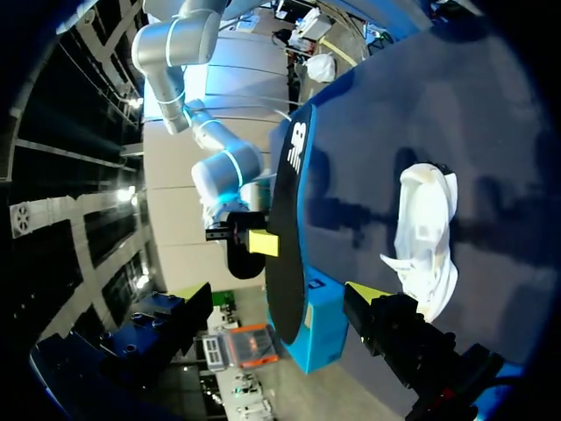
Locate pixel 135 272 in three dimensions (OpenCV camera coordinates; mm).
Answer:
(-6253, 2498, 6010)

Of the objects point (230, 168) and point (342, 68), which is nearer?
point (230, 168)

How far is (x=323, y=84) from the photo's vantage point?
157.6 centimetres

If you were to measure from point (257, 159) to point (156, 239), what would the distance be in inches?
89.65

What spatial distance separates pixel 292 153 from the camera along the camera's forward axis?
178mm

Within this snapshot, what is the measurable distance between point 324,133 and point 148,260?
833.5 centimetres

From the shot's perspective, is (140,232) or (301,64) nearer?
(301,64)

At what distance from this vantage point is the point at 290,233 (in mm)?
169

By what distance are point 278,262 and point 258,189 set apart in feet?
5.731

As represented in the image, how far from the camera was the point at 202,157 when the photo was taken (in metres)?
1.957

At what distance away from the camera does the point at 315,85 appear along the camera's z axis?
68.06 inches

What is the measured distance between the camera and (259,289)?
13.894ft

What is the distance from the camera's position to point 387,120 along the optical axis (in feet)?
1.071

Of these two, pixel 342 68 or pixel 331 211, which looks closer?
pixel 331 211

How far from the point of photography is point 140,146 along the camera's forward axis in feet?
16.298

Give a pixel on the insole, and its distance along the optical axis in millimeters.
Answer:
[288, 218], 171 millimeters

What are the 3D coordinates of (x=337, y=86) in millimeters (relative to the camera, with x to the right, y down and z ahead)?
(183, -400, 454)

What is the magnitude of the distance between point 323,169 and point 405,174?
0.385m

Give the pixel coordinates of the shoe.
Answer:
[426,232]
